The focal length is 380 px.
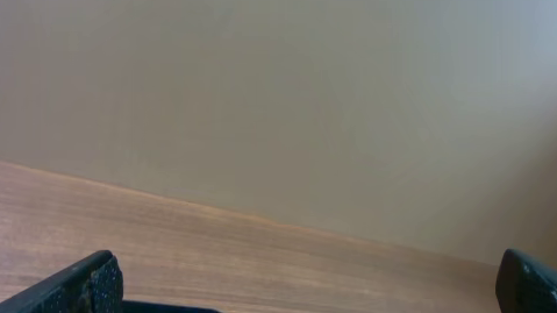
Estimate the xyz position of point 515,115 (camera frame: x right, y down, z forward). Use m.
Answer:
(0.477, -0.081, 0.715)

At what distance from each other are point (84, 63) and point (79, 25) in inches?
2.05

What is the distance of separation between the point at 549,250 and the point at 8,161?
112.3 centimetres

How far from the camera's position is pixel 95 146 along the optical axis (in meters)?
0.593

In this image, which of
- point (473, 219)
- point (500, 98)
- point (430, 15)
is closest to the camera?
point (430, 15)

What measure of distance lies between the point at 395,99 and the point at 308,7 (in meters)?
0.224

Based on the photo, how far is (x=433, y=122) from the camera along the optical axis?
68.6 cm

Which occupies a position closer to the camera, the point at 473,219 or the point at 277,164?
the point at 277,164

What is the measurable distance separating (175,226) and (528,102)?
698 mm

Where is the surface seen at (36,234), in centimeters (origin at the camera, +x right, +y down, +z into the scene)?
(-27.8, 8.9, 46.1)

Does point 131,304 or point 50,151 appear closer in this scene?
point 131,304

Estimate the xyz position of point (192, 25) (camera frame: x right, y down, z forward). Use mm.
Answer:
(-124, -191, 550)

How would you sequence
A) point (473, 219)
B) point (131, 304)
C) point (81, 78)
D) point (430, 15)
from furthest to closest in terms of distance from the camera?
1. point (473, 219)
2. point (430, 15)
3. point (81, 78)
4. point (131, 304)

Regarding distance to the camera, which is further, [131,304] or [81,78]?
[81,78]

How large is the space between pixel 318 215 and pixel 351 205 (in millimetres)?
68

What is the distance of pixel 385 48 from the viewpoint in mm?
615

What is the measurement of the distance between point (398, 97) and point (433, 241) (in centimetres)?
34.3

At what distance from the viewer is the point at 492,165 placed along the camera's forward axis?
2.462 feet

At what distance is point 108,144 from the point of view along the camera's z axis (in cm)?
59.6

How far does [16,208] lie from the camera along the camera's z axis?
492mm

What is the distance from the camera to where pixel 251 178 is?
660 millimetres

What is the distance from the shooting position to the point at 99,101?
0.570 m

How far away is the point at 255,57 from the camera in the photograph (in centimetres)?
58.3
